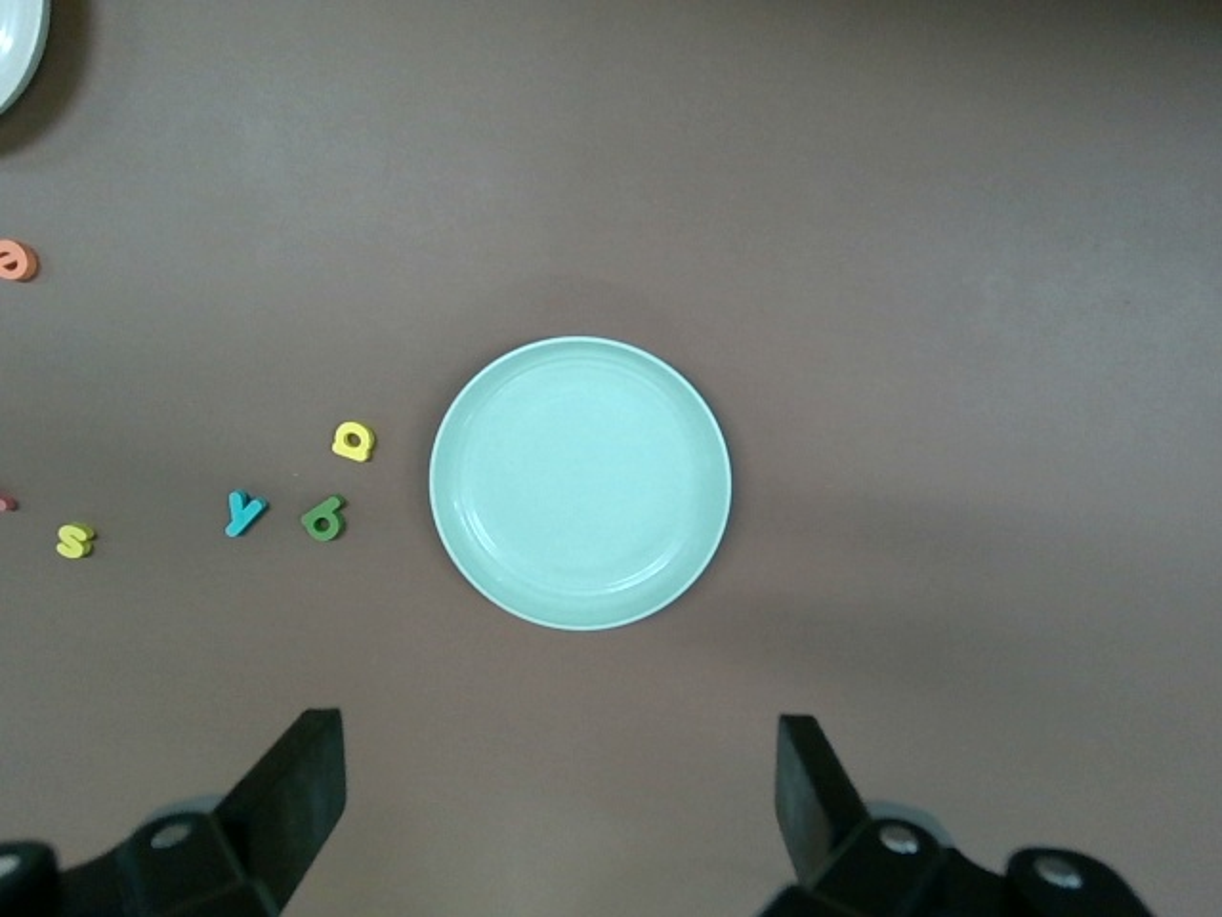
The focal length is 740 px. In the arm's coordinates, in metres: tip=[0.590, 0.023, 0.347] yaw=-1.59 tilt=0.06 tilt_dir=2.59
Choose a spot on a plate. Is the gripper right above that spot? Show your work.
Plate: at (579, 469)
Going straight down, the gripper lands at: (611, 463)
Error right in the image ≈ -0.022 m
Error up in the image ≈ -0.003 m
Image right, in the arm's axes = (cos(yaw), sin(yaw)) = (cos(-1.59), sin(-1.59)) = (-0.019, -1.000)
Image up, in the arm's axes = (-sin(yaw), cos(yaw)) = (1.000, -0.019)
Move = error right · image right + error up · image up = -0.022 · (-0.019, -1.000) + (-0.003) · (1.000, -0.019) = (-0.003, 0.022) m
New position = tip + move = (0.590, 0.023) + (-0.003, 0.022) = (0.587, 0.045) m
Length of the move = √((-0.003)² + 0.022²) = 0.022 m
Lined up (within 0.02 m)? 0.022 ≥ 0.02, so no
